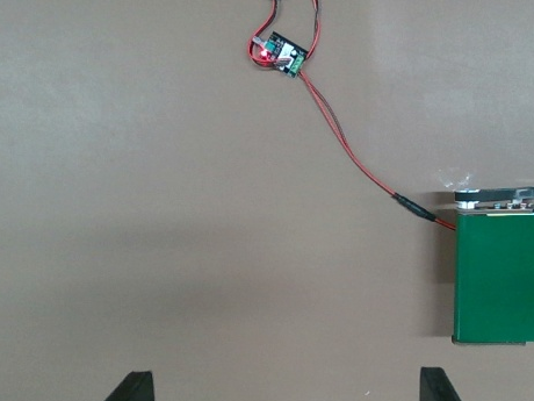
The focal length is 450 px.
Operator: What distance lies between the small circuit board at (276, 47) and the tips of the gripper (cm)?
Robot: 44.8 cm
